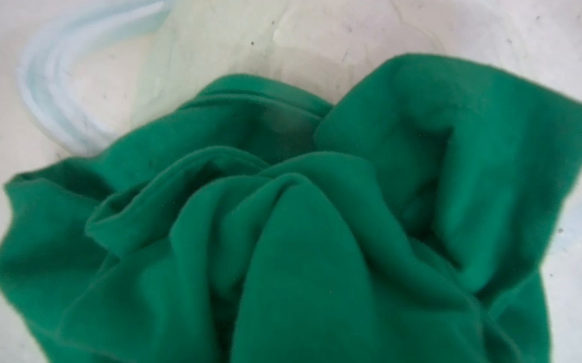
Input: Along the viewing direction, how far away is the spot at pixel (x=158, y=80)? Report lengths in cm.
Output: 10.7
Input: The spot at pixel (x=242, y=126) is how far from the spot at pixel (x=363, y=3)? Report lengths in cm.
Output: 7.4
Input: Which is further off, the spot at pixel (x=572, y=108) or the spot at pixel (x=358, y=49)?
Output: spot at pixel (x=358, y=49)
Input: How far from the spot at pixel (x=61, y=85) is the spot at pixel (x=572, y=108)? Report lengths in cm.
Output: 17.9
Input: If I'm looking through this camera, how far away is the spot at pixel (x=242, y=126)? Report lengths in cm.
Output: 10.2
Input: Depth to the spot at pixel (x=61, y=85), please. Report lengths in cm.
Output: 10.6
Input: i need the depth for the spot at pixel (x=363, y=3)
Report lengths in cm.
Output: 10.5
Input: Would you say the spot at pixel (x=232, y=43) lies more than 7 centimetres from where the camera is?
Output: Yes
